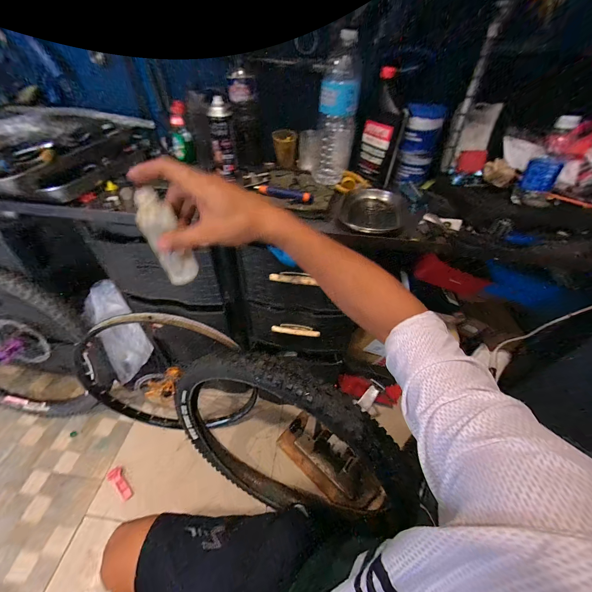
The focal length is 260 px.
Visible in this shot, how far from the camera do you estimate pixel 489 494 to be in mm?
164

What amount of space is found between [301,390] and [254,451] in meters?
0.38

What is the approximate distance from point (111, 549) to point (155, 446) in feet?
2.05

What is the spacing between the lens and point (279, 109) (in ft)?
2.42

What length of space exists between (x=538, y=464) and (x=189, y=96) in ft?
3.12

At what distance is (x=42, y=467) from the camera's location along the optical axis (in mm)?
971

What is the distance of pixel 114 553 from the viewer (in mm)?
479

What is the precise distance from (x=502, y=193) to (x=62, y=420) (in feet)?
5.62

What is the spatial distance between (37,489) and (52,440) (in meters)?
0.17

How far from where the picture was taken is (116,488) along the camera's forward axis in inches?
36.18

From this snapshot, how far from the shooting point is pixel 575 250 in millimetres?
577

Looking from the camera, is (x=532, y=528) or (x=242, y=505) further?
(x=242, y=505)

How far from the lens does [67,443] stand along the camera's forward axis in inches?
40.63

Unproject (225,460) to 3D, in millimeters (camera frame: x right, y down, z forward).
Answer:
(-253, 588, 934)

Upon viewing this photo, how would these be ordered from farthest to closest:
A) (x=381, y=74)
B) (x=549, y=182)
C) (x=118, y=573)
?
(x=381, y=74)
(x=549, y=182)
(x=118, y=573)

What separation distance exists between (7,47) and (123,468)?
1.33m

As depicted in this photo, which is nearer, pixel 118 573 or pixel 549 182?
pixel 118 573

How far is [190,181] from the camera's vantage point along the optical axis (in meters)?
0.28

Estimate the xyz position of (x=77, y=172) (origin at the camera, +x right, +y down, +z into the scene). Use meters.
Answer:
(-0.524, -0.295, 0.628)

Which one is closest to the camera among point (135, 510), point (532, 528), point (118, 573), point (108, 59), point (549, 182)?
point (532, 528)

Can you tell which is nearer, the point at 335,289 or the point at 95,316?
the point at 335,289

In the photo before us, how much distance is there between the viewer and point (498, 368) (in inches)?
34.67

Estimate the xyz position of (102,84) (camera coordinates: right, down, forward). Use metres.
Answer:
(-0.544, -0.595, 0.736)
